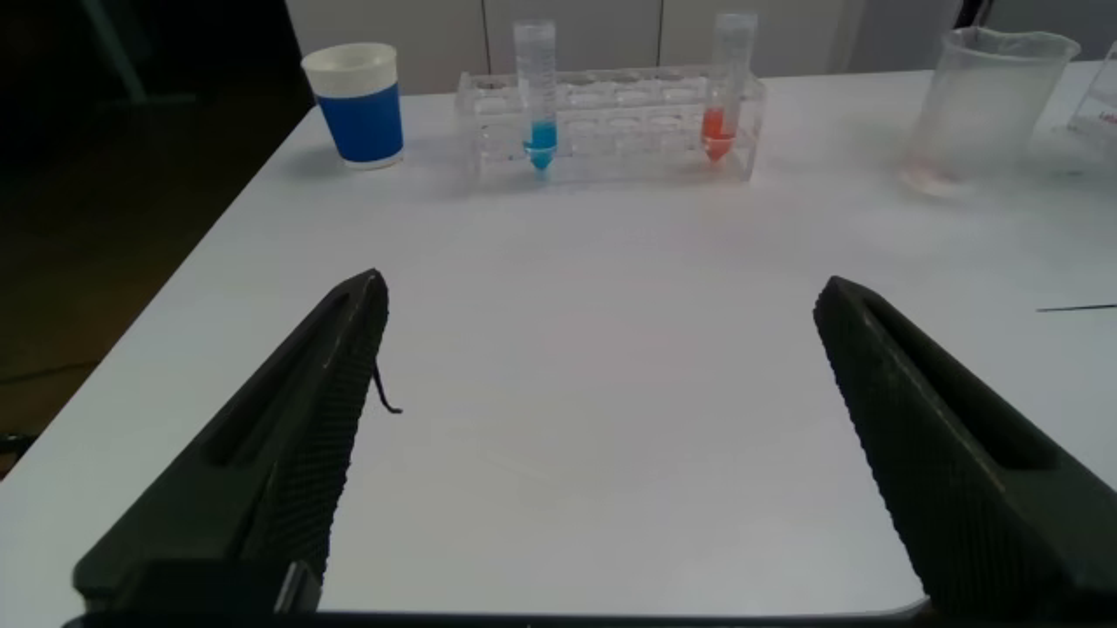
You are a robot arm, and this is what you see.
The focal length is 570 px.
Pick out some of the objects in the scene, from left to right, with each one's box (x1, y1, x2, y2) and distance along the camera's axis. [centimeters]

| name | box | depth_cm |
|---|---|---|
| blue and white paper cup | [302, 44, 403, 169] | 45.5 |
| tube with blue liquid | [513, 21, 557, 171] | 41.0 |
| tube with red liquid | [702, 12, 757, 162] | 41.0 |
| clear plastic beaker | [902, 28, 1080, 195] | 38.8 |

